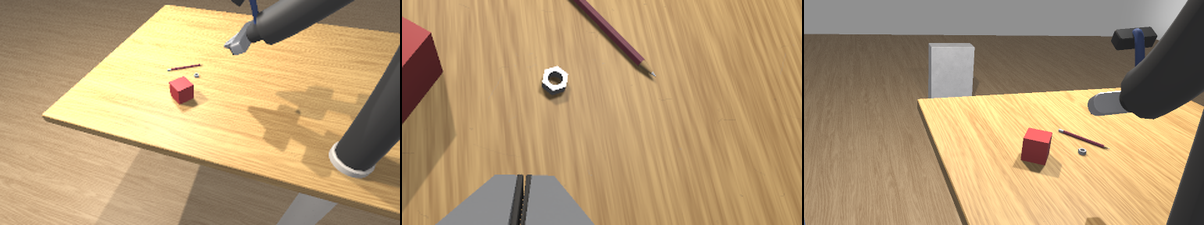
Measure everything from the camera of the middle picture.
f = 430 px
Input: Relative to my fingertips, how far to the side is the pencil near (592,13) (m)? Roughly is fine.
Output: right: 0.03
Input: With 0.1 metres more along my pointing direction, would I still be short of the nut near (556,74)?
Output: yes
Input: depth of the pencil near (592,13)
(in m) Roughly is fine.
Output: 0.32
